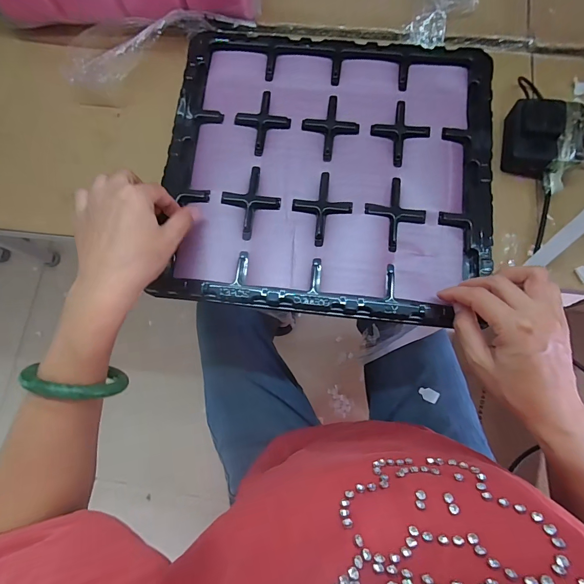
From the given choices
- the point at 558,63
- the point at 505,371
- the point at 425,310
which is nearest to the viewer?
the point at 505,371

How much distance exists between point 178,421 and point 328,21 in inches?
42.86

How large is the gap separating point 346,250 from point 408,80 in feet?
0.772

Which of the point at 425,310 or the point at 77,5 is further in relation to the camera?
the point at 77,5

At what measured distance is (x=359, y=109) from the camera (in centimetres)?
42.7

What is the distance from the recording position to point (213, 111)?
425 millimetres

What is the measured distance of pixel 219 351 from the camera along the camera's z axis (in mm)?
595

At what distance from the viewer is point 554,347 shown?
282mm

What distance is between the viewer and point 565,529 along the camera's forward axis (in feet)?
0.741

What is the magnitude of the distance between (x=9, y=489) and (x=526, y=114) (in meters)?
0.611

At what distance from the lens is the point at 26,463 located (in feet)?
0.895

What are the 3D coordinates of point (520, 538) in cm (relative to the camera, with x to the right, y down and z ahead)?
(14.6, 15.8, 22.5)

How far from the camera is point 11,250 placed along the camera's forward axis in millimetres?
1154

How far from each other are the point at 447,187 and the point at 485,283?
13.2 centimetres

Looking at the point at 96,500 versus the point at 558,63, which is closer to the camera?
the point at 558,63

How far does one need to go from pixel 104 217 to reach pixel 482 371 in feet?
1.152

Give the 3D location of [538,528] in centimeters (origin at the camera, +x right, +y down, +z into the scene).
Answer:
(16.0, 15.4, 22.8)

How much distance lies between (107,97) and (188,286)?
0.280 m

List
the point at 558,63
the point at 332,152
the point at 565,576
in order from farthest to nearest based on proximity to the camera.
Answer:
the point at 558,63 → the point at 332,152 → the point at 565,576

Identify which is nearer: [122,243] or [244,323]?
[122,243]

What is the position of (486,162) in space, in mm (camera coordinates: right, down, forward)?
(222, -148, 402)

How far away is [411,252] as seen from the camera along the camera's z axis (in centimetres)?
38.7

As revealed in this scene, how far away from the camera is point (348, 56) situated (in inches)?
17.12
